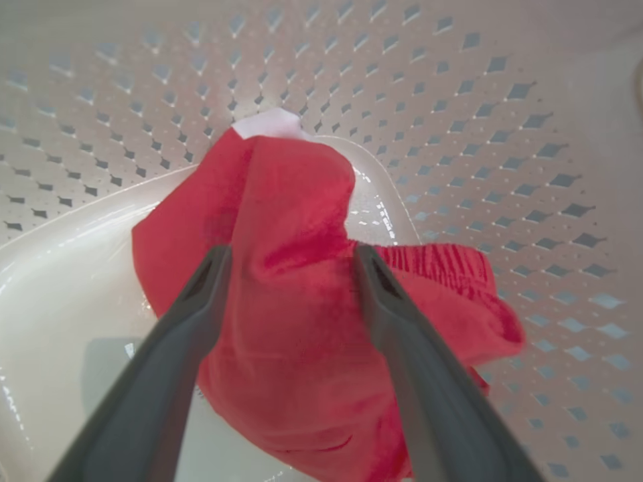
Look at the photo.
distance from camera to the surface at 583,208 - 12 centimeters
range the surface at 283,39 to the surface at 532,55 - 8 centimeters
Distance (the surface at 345,138, the surface at 55,272) - 17 centimeters
the surface at 416,156 or the surface at 532,55 nearer camera - the surface at 532,55
camera depth of the surface at 345,138 - 18 centimeters
shallower of the surface at 55,272 and the surface at 283,39 - the surface at 283,39
distance from the surface at 583,208 to the surface at 501,48 - 6 centimeters
